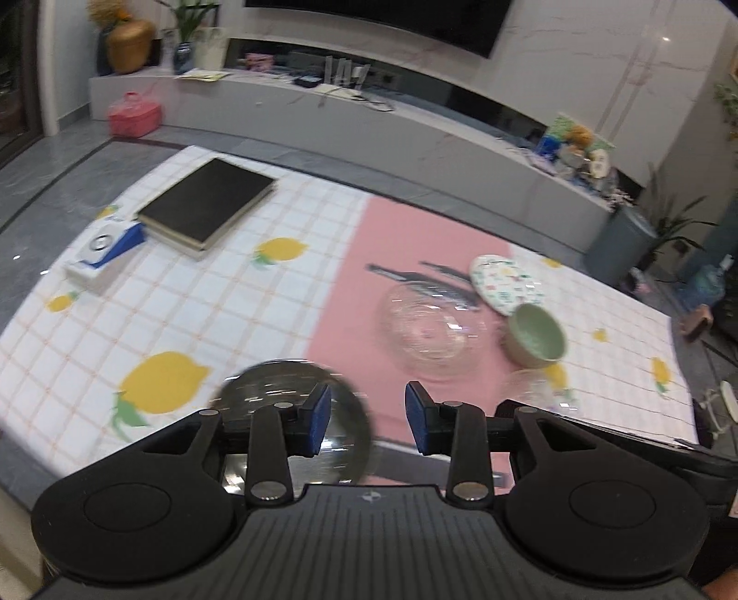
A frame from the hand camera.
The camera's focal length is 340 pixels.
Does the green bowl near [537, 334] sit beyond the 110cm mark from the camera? no
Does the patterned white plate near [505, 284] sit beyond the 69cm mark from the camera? no
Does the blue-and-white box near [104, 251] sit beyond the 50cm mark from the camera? no
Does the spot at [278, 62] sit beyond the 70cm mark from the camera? yes
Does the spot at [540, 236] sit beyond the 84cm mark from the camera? yes
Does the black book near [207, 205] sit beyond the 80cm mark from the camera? no
